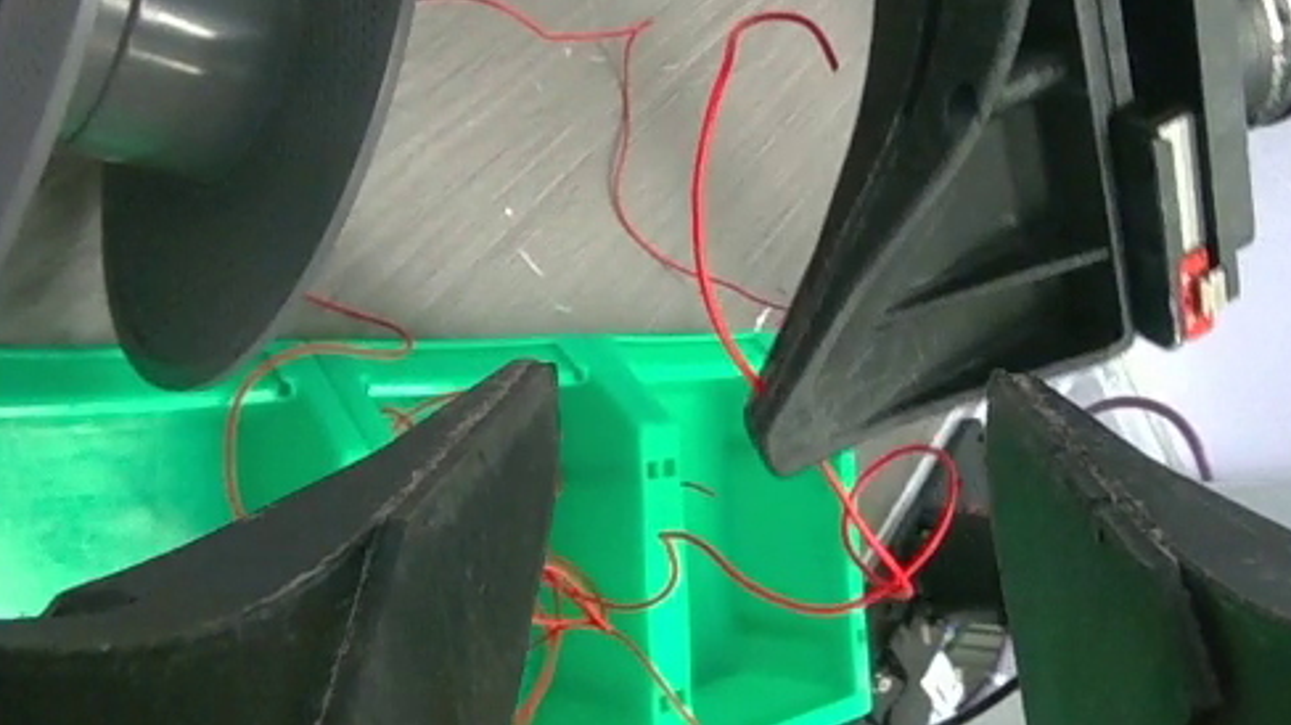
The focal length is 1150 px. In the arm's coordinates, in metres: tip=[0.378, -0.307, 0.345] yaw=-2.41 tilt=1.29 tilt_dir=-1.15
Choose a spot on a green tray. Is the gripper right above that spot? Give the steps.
Green tray: at (56, 459)
Spot straight below the gripper: (37, 476)
Offset right in the image ≈ 0.004 m
Offset up in the image ≈ 0.006 m
Image right, in the arm's axes = (cos(yaw), sin(yaw)) = (cos(-2.41), sin(-2.41)) = (-0.744, -0.668)
Image up, in the arm's axes = (-sin(yaw), cos(yaw)) = (0.668, -0.744)
Move = offset right × image right + offset up × image up = 0.004 × (-0.744, -0.668) + 0.006 × (0.668, -0.744) = (0.001, -0.007) m
Goal = tip + move = (0.378, -0.307) + (0.001, -0.007) = (0.379, -0.314) m
Distance to move = √(0.001² + (-0.007)²) = 0.007 m
Lined up (within 0.02 m)? 0.007 < 0.02, so yes
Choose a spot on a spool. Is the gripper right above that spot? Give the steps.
Spool: at (157, 14)
Spot straight below the gripper: (37, 476)
Offset right in the image ≈ -0.027 m, ignoring height (the point only appears right of the landing spot because of the viewpoint)
Offset up in the image ≈ 0.103 m
Image right, in the arm's axes = (cos(yaw), sin(yaw)) = (cos(-2.41), sin(-2.41)) = (-0.744, -0.668)
Image up, in the arm's axes = (-sin(yaw), cos(yaw)) = (0.668, -0.744)
Move = offset right × image right + offset up × image up = -0.027 × (-0.744, -0.668) + 0.103 × (0.668, -0.744) = (0.089, -0.059) m
Goal = tip + move = (0.378, -0.307) + (0.089, -0.059) = (0.467, -0.366) m
Distance to move = √(0.089² + (-0.059)²) = 0.107 m
Lined up (within 0.02 m)? 0.107 ≥ 0.02, so no
